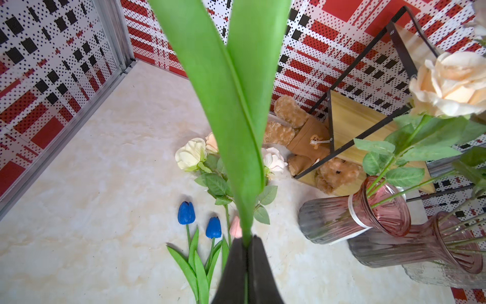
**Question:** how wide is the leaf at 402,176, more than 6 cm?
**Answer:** No.

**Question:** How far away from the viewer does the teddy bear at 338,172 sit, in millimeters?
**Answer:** The teddy bear at 338,172 sits about 468 mm away.

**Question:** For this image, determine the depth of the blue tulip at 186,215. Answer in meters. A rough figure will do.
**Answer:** It's 0.37 m away.

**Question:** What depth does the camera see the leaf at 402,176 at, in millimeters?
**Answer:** 264 mm or so.

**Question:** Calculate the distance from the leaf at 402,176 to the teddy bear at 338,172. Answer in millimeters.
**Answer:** Around 206 mm, point to point.

